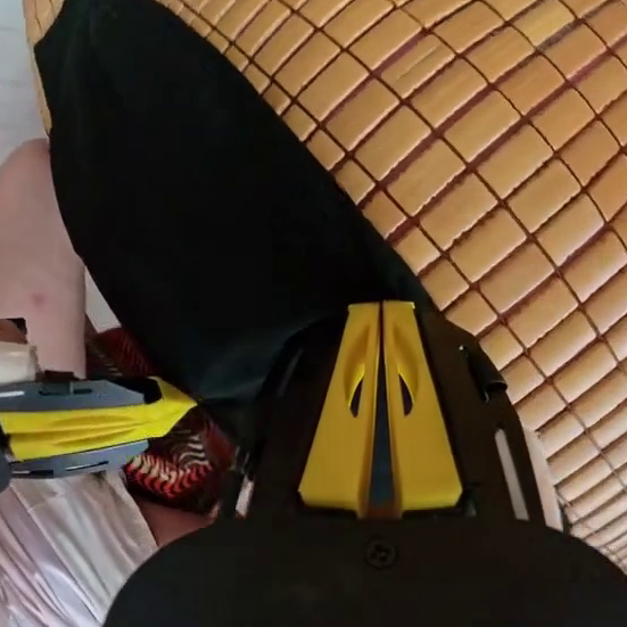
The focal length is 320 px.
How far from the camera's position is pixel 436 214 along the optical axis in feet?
0.55

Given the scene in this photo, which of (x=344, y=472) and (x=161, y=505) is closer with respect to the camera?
(x=344, y=472)

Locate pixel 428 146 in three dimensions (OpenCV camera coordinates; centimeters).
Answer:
(6.2, -9.6, 15.7)

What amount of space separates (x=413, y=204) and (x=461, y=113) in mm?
62

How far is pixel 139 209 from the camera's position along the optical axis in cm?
22.3

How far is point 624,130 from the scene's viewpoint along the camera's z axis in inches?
4.27

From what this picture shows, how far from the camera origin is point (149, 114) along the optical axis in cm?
20.2

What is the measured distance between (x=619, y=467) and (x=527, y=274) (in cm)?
18.4

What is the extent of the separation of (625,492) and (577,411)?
0.12m

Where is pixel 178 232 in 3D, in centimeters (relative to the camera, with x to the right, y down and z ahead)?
(-9.8, -5.5, 21.6)

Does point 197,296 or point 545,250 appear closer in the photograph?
point 545,250

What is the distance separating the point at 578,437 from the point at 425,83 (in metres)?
0.26

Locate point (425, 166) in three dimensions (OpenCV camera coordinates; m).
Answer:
(0.061, -0.084, 0.161)

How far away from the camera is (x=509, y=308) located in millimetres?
164

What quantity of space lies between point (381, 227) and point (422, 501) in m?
0.15

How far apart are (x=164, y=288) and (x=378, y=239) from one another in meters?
0.16

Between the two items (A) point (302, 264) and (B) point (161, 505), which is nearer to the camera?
(A) point (302, 264)

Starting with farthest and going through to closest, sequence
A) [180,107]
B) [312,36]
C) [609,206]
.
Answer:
1. [180,107]
2. [312,36]
3. [609,206]

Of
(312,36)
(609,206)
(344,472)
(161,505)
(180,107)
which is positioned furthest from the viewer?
(161,505)

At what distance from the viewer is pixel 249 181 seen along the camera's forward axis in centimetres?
19.1

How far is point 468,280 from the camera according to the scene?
0.556 feet

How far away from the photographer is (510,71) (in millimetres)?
127

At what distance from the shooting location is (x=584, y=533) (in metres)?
0.17
